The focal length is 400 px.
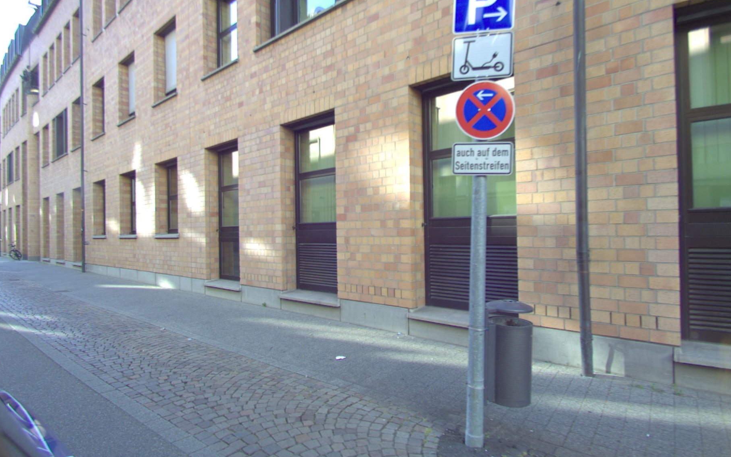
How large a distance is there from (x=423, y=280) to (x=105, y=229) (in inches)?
529

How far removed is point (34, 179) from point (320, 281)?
80.7 feet

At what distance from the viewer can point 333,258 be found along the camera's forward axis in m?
7.29

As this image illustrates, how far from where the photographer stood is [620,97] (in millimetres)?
4120

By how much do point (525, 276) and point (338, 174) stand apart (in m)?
3.32

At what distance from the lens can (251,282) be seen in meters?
8.33

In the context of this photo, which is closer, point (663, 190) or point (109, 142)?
point (663, 190)

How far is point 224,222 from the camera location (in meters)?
9.97

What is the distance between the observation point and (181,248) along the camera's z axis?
10.4 m

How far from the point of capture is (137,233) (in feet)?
40.7

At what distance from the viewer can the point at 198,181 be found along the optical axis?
9853 millimetres

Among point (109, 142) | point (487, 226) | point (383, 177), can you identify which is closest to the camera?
point (487, 226)

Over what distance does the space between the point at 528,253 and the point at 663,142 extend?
1.64 metres

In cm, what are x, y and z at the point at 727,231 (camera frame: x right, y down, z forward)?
(341, 3, 392)

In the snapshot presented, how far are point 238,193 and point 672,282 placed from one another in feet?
29.6

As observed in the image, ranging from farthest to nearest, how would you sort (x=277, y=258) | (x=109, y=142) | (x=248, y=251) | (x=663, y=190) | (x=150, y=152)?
(x=109, y=142)
(x=150, y=152)
(x=248, y=251)
(x=277, y=258)
(x=663, y=190)

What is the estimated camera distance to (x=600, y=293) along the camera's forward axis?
13.8ft

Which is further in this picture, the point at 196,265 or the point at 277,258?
the point at 196,265

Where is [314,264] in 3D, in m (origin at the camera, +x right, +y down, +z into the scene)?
(-0.98, 0.67, 7.67)

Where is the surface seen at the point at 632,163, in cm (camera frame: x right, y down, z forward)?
(261, -62, 404)

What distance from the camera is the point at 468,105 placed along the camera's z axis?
286cm

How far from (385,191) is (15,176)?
3120 cm

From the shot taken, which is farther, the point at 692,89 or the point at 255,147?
the point at 255,147
